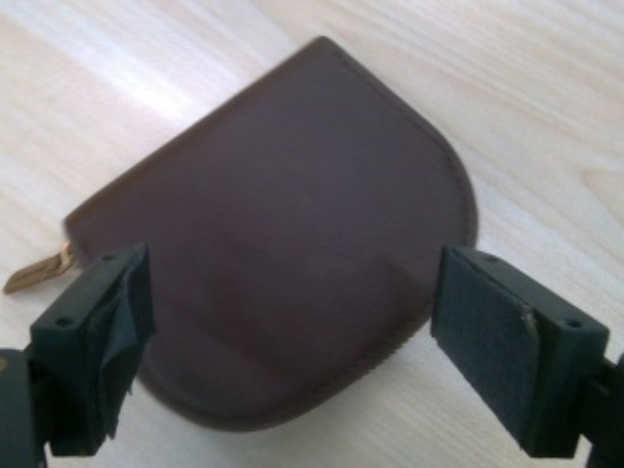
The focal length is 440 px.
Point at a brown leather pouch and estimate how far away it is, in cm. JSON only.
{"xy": [289, 231], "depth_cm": 12.8}
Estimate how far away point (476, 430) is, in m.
0.128
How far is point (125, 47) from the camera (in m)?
0.161
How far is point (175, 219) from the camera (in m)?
0.134
